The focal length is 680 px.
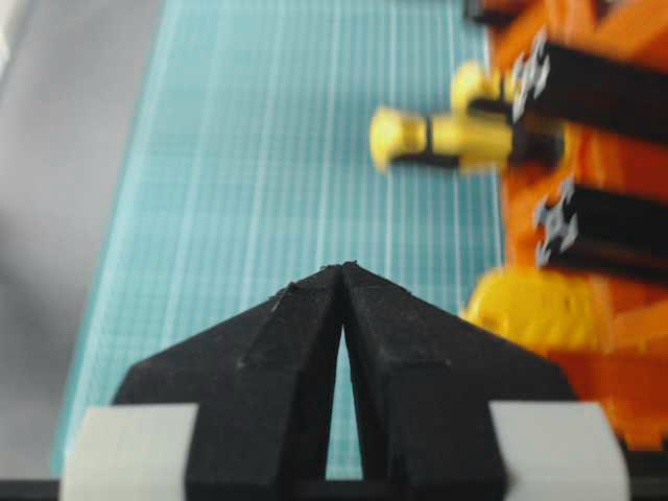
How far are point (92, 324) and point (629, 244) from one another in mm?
359

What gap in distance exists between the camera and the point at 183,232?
468mm

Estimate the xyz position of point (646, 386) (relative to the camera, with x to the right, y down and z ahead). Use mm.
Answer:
(110, 44, 235)

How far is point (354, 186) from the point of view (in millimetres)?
474

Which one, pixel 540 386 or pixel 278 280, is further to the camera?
pixel 278 280

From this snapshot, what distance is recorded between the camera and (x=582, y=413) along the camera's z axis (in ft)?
0.265

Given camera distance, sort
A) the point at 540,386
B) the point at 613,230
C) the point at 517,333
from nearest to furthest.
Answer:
1. the point at 540,386
2. the point at 613,230
3. the point at 517,333

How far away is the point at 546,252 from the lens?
0.623 feet

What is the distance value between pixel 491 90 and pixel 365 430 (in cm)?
21.0

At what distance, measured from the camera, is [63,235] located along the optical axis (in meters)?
0.468

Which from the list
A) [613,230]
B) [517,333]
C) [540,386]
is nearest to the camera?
[540,386]

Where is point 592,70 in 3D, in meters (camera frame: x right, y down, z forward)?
(0.075, -0.055, 0.195)

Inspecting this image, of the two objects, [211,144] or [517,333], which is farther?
[211,144]

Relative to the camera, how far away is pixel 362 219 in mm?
465

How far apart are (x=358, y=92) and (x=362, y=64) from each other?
2.7 centimetres

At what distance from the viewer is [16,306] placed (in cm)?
45.8

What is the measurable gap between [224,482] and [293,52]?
492 mm

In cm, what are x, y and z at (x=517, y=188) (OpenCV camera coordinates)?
(8.4, -3.2, 30.4)

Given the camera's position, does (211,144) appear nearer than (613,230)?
No

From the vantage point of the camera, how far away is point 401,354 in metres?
0.095

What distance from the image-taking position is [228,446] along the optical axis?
76mm

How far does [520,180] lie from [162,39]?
340 millimetres

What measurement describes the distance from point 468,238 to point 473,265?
0.020 meters
